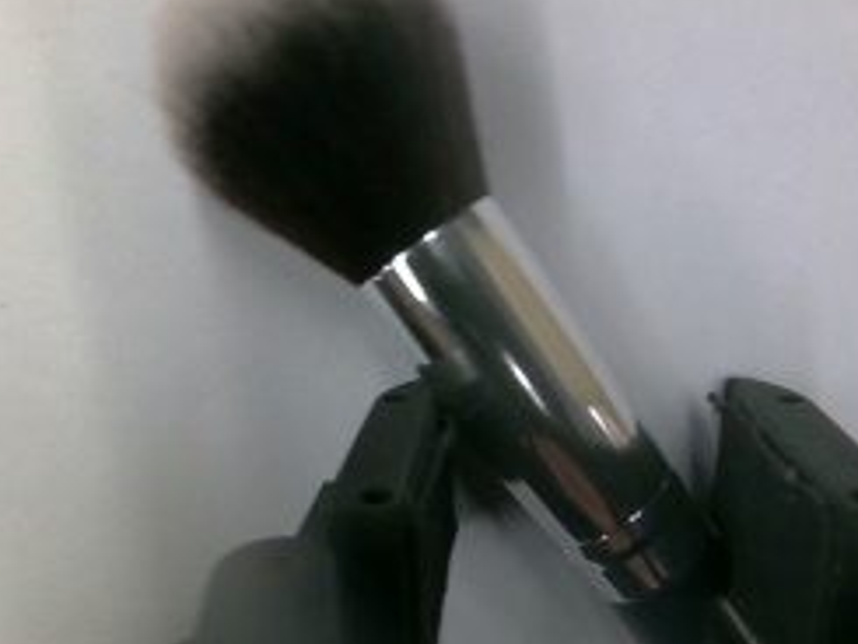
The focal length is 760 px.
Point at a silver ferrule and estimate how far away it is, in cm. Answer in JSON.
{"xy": [516, 376], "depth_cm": 7.5}
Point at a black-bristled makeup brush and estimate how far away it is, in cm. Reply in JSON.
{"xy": [313, 78], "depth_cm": 8.7}
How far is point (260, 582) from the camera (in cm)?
6.1
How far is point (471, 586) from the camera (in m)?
0.114
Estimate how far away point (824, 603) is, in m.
0.066
